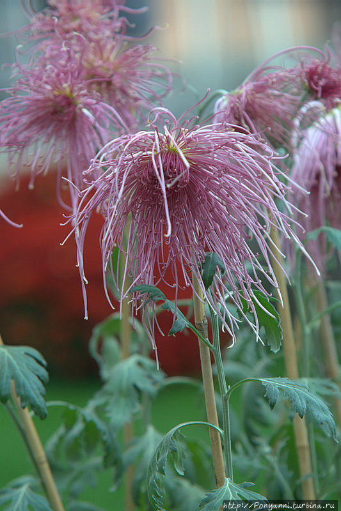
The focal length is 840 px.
Could you figure out which of the bamboo stake at x=293, y=374 and the leaf with lobed edges at x=301, y=402 is farther away? Tell me briefly.
Answer:
The more distant is the bamboo stake.
Could you figure out which of point x=87, y=23 and the green stem at x=222, y=394 is farther away? Tell me briefly.
Answer:
The more distant is point x=87, y=23.
Where along the depth axis is point x=36, y=363, counting from the camera? Tell me briefly.
Answer:
Maybe 74.7 cm.
Camera distance of point x=66, y=117? Tell me briefly.
Answer:
Point x=66, y=117 sits about 77.7 cm away.
